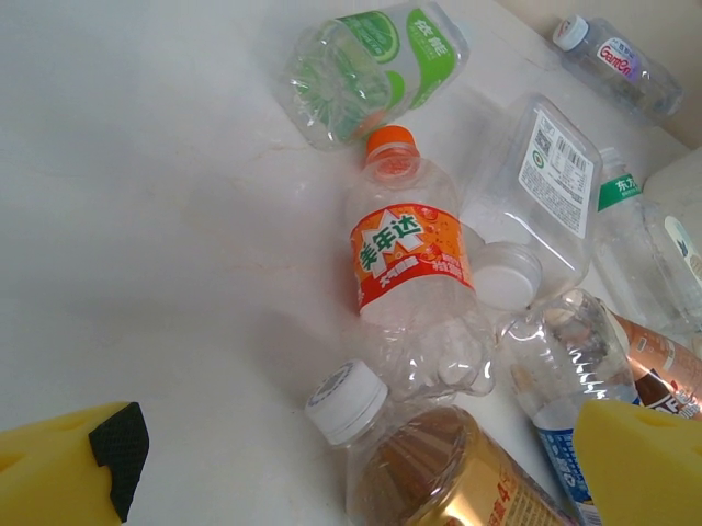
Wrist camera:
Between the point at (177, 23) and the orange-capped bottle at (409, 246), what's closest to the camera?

orange-capped bottle at (409, 246)

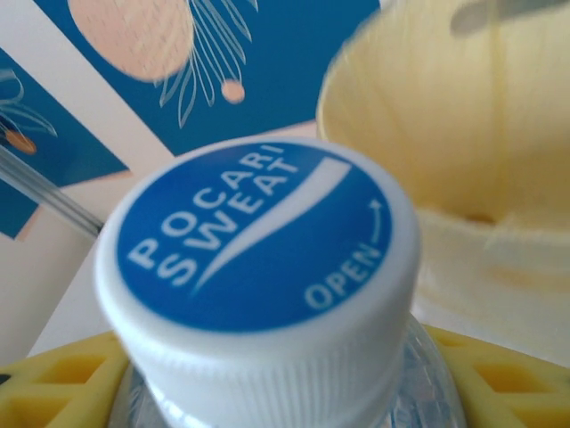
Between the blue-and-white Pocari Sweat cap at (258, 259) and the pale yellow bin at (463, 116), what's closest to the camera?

blue-and-white Pocari Sweat cap

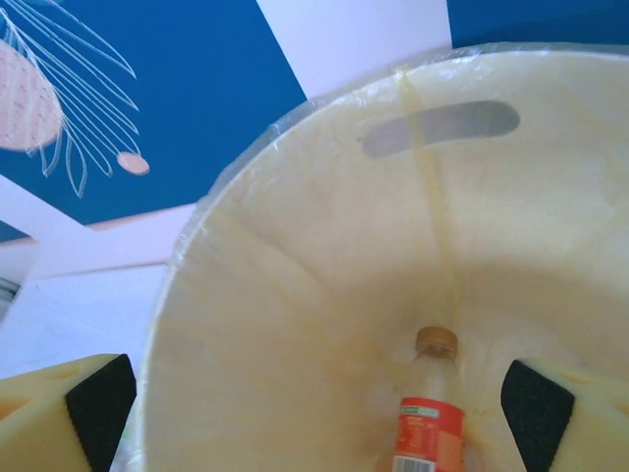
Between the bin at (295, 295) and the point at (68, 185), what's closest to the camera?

bin at (295, 295)

